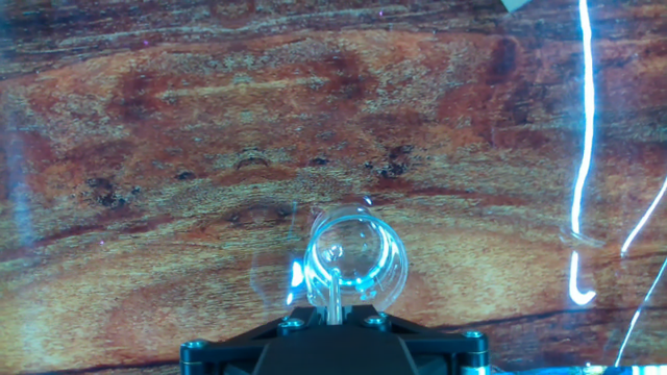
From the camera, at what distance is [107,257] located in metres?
0.531

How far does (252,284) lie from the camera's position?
54.0cm

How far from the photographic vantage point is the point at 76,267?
0.531 metres

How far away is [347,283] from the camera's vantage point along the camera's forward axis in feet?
1.706

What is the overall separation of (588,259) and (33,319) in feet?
2.100

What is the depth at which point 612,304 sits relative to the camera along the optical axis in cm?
55.5

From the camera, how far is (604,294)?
21.82 inches

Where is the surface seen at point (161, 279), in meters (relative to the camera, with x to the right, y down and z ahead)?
(-0.200, 0.097, 0.536)

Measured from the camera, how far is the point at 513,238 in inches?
21.47

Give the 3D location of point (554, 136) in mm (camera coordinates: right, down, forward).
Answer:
(246, -65, 536)

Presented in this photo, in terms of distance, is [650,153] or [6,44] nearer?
[6,44]

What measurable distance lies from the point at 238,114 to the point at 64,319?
306mm

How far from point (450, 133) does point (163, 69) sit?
12.82 inches

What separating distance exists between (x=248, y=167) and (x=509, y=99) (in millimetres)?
302

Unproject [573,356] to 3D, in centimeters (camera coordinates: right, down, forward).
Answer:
(27.9, 19.2, 55.9)

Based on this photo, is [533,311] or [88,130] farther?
[533,311]

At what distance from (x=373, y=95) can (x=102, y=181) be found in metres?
0.315

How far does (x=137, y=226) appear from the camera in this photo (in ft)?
1.737

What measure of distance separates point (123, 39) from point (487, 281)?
19.21 inches

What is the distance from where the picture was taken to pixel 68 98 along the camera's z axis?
1.686 feet
